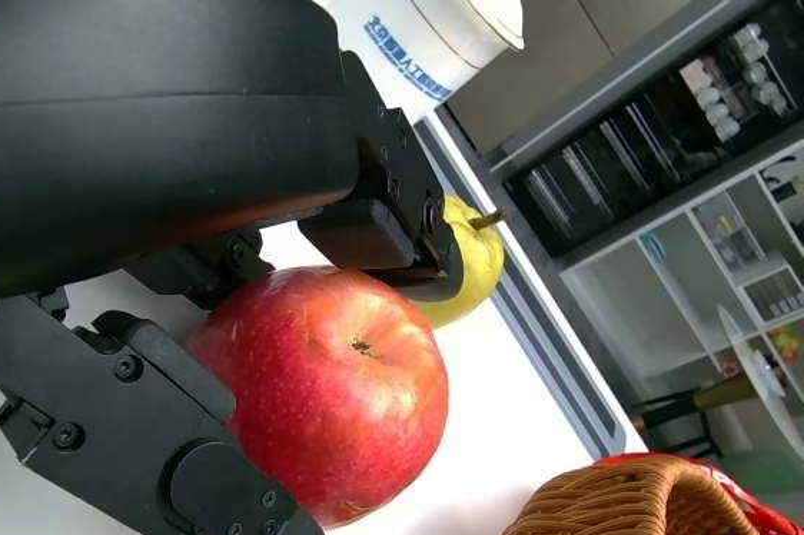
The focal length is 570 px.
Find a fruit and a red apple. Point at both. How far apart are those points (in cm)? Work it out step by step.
Fruit: at (478, 239), depth ≈ 24.0 cm
Red apple: at (328, 361), depth ≈ 13.0 cm
Difference in the image plane ≈ 7.6 cm
Depth difference = 24.0 − 13.0 = 11.0 cm
Straight-line distance = √(difference in the image plane² + depth difference²) = √(7.6² + 11.0²) = 13.4 cm
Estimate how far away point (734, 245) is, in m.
3.193
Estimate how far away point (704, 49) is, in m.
2.895
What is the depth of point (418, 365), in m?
0.145
